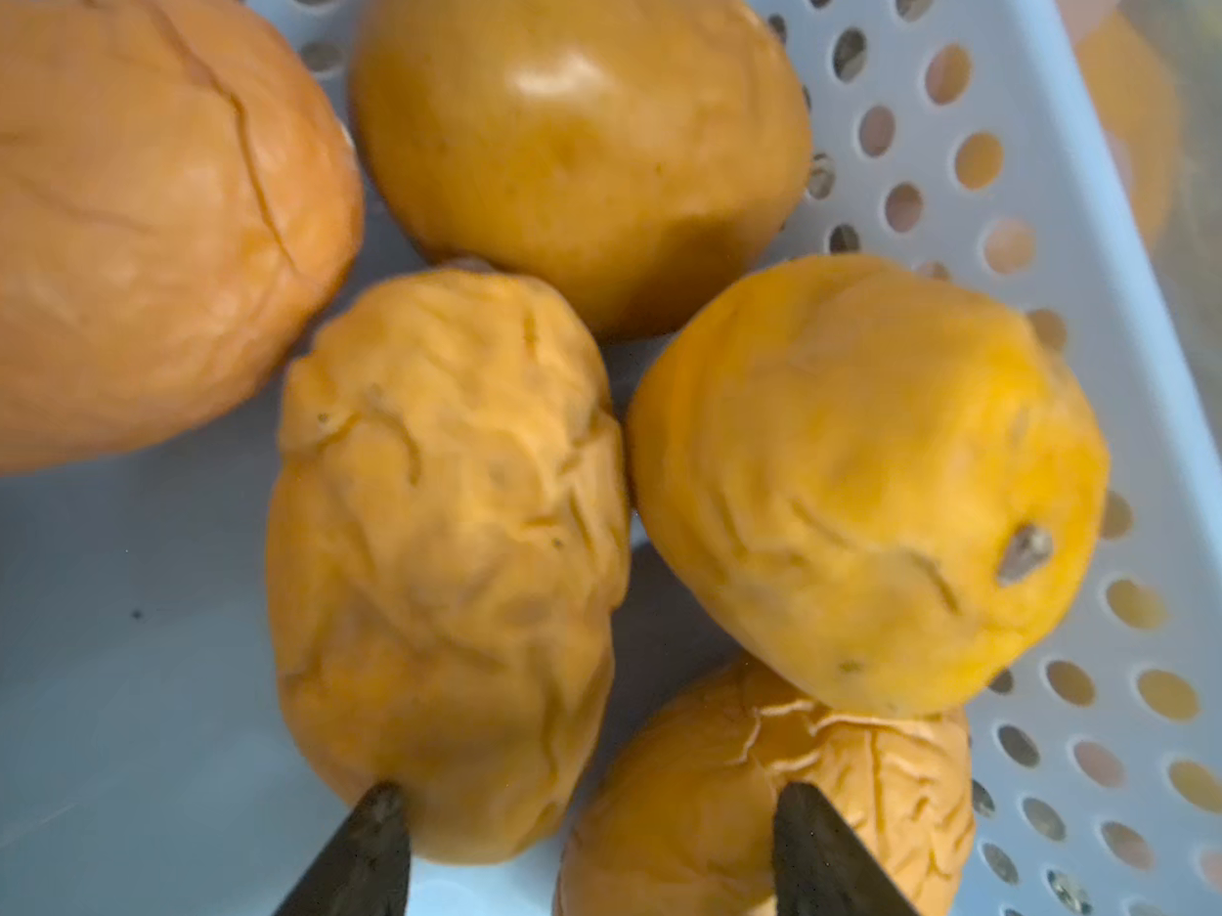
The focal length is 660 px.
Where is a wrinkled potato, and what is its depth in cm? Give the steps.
Location: (452, 514)
Endpoints: (268, 546), (624, 584)
Span in the image = sqrt((624 - 268)^2 + (584 - 546)^2) = 358 px
Actual span ≈ 5.1 cm
Distance from the camera = focal length * actual span / span in the image = 660 * 5.1 / 358 = 9.4 cm
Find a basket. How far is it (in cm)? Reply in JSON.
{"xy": [54, 811], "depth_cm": 10.9}
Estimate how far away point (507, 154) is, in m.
0.100
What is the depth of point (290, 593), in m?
0.091
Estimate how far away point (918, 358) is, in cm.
7.6
